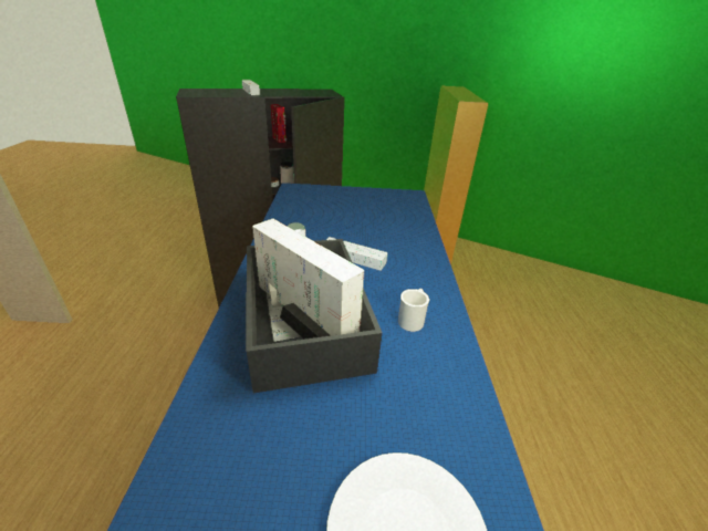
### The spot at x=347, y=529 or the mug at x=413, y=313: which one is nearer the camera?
Looks like the spot at x=347, y=529.

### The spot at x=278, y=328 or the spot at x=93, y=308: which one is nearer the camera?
Looks like the spot at x=278, y=328.

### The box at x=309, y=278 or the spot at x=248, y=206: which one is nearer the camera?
Looks like the box at x=309, y=278.

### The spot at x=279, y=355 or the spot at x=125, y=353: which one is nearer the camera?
Looks like the spot at x=279, y=355.

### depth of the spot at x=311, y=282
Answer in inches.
It's about 30.4 inches away.

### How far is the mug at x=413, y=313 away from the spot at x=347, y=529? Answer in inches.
Approximately 18.1 inches.

